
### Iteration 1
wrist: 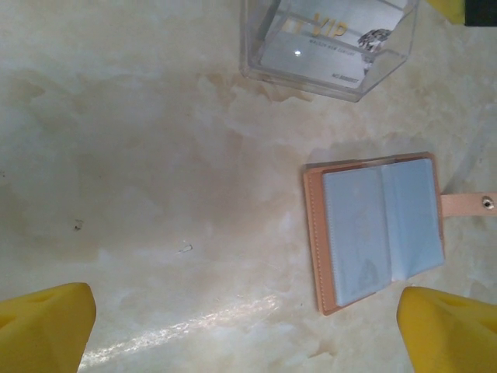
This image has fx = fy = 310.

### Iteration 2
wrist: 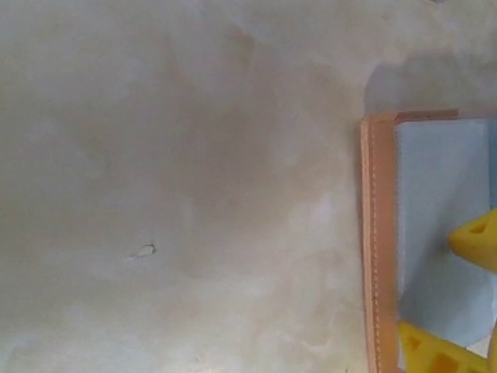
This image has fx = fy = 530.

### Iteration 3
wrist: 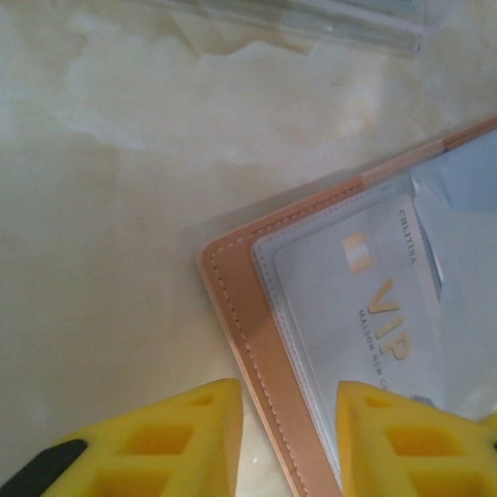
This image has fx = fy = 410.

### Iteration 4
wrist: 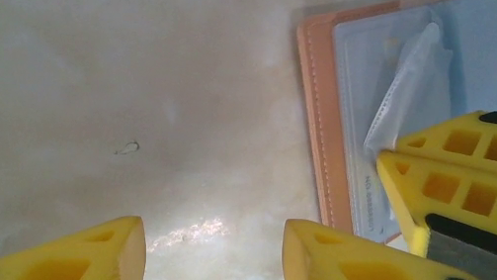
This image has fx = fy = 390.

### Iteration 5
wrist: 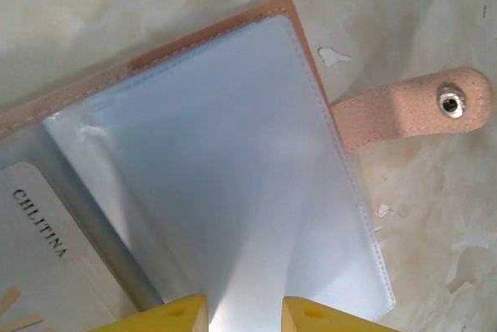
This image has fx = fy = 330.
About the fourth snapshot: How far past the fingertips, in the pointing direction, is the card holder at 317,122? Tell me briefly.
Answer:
64 mm ahead.
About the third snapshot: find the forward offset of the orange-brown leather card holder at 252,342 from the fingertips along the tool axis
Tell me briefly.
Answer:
About 19 mm along the axis.
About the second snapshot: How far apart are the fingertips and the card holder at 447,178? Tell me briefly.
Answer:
Around 152 mm, I'd say.
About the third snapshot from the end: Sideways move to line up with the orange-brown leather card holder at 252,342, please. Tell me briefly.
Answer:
About 10 mm left.
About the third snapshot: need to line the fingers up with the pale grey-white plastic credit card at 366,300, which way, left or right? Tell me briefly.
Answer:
I'd say right.
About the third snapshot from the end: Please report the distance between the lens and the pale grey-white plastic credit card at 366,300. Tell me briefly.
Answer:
Estimated at 126 mm.
